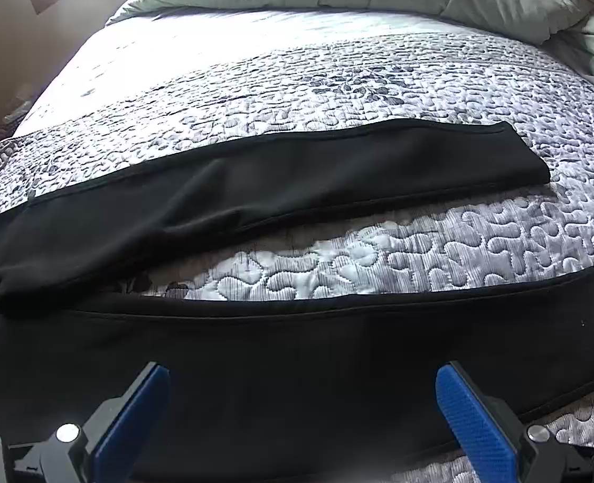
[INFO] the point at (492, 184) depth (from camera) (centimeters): 28.4
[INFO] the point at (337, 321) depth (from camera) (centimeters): 24.1
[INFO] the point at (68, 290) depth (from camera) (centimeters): 27.5
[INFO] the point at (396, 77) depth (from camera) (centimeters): 44.8
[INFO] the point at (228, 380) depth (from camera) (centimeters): 22.5
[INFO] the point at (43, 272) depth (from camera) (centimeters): 28.3
